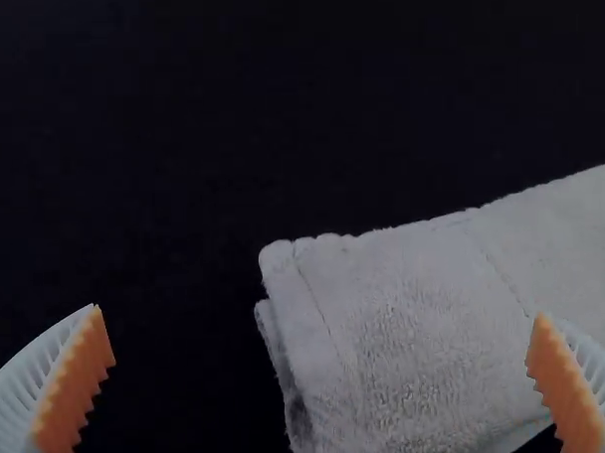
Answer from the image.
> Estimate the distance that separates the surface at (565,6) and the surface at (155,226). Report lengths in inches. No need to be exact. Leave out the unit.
12
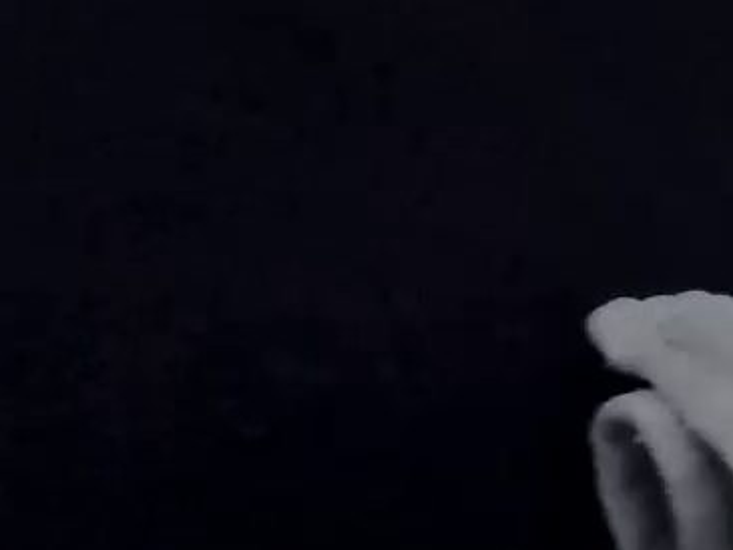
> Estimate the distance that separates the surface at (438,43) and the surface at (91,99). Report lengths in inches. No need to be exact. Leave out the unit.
3
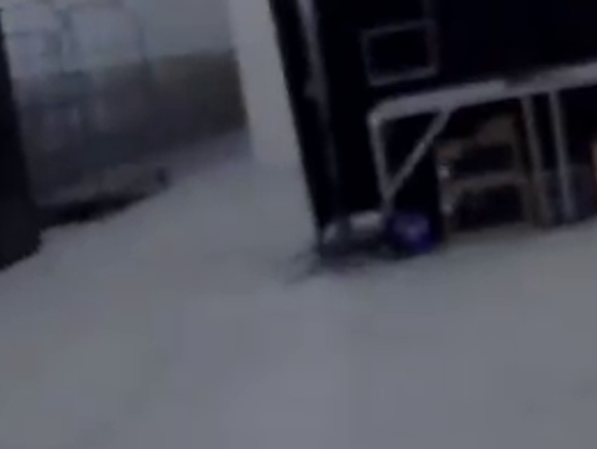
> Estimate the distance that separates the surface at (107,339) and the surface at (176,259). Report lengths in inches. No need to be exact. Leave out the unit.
73
